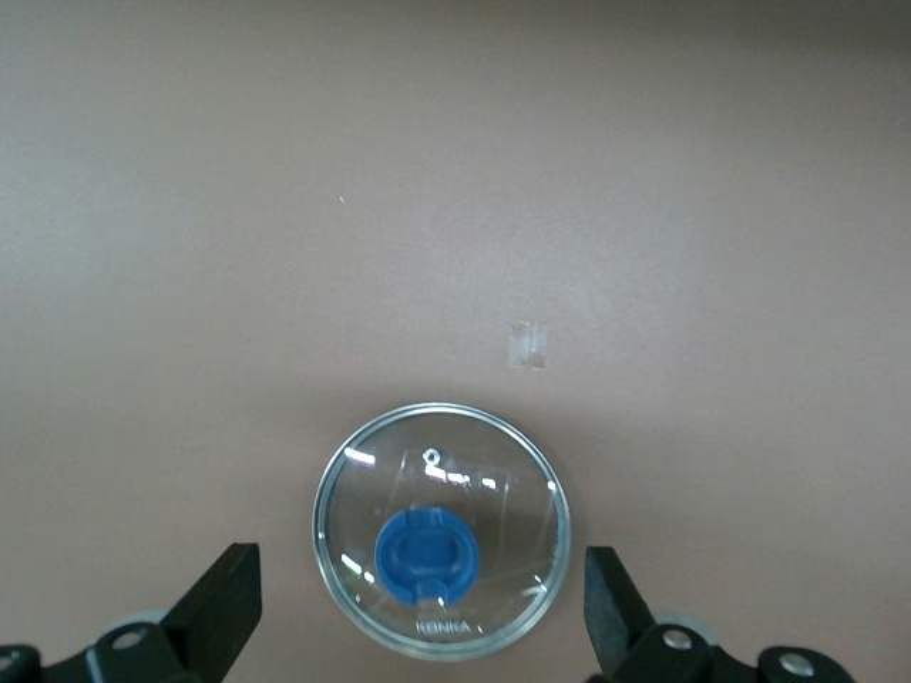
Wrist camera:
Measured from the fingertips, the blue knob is 0.168m away.
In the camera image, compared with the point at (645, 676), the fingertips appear higher.
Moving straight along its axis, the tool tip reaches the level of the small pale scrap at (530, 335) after 0.203m.
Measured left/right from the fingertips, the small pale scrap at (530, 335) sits 0.056m to the right.
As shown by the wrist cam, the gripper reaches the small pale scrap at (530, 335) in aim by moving up.
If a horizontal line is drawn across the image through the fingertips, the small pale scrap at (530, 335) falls above it.
